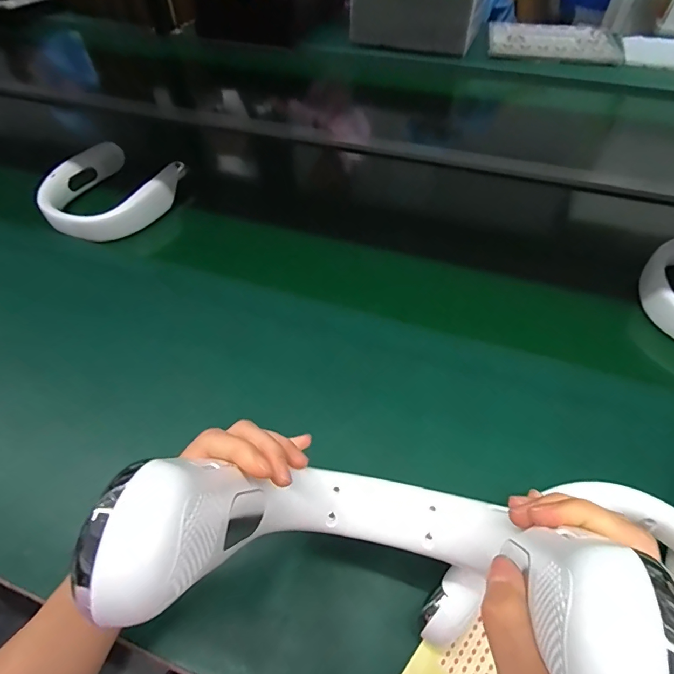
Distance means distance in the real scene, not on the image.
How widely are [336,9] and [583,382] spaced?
1517mm

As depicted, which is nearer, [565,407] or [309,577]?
[309,577]

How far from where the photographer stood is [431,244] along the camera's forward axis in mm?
1828

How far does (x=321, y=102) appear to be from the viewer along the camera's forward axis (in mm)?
1375

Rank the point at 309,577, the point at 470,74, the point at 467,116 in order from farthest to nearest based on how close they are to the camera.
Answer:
the point at 467,116 > the point at 470,74 > the point at 309,577

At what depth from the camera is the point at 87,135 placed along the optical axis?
1.082 m

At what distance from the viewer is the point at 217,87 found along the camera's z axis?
145.0cm

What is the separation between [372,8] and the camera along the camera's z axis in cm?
109.4

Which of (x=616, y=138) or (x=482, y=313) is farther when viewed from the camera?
(x=616, y=138)

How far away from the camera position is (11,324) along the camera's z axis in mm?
552

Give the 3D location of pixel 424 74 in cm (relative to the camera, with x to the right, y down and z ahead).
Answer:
(23.8, -71.8, 114.4)

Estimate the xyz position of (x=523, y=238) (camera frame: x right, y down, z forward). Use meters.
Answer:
(0.767, -0.406, 1.715)

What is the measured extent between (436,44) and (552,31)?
373mm

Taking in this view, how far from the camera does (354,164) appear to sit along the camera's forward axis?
5.786ft

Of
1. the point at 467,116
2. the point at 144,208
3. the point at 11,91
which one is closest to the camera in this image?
the point at 144,208

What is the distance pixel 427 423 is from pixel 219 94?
1489 mm

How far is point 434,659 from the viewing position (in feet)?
1.030

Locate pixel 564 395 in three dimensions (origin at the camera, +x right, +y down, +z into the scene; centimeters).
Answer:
(25.1, 6.4, 46.0)

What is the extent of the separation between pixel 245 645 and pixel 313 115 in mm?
1497

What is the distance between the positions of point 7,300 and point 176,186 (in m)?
0.300

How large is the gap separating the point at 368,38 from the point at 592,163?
837 mm

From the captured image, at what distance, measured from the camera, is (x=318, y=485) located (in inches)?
11.16

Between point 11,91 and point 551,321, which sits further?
point 11,91
